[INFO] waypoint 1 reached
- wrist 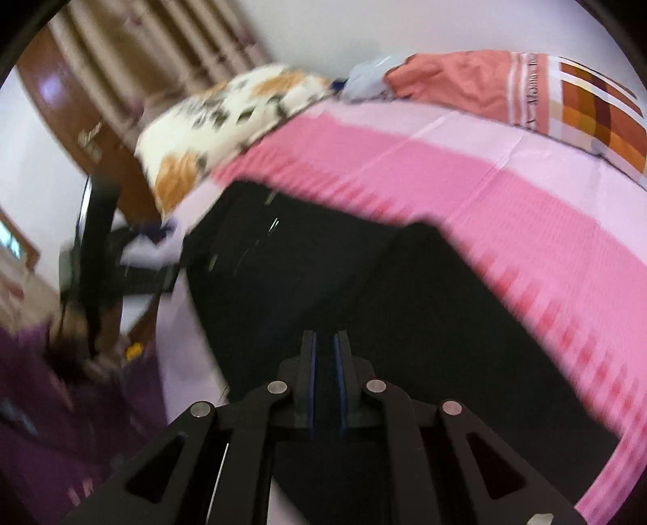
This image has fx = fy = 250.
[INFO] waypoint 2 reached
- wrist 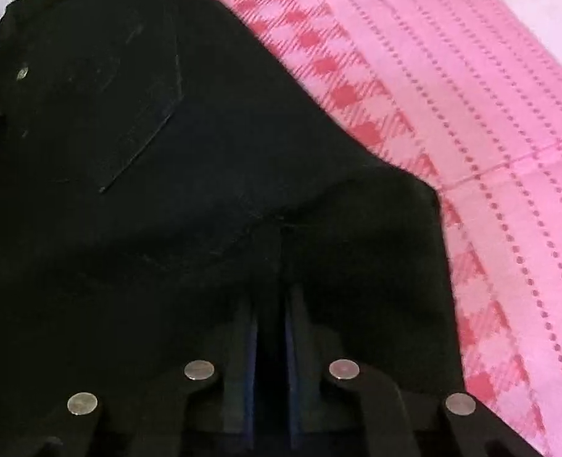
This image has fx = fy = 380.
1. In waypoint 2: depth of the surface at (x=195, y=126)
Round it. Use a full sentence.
The surface at (x=195, y=126) appears at a camera distance of 6 inches.
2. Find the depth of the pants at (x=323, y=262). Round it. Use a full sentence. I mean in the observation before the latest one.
The pants at (x=323, y=262) have a depth from the camera of 9 inches.
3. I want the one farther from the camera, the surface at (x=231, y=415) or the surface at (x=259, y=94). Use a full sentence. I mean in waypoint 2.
Of the surface at (x=231, y=415) and the surface at (x=259, y=94), the one sitting further away is the surface at (x=259, y=94).
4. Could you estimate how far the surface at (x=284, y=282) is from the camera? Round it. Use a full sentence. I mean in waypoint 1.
The z-distance from the camera to the surface at (x=284, y=282) is 9 inches.
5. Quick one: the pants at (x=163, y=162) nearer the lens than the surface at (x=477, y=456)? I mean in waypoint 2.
no
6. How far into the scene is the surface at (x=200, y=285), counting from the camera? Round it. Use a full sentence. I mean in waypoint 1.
Looking through the camera, the surface at (x=200, y=285) is about 11 inches away.
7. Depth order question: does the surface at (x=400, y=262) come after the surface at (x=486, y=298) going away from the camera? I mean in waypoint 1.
yes
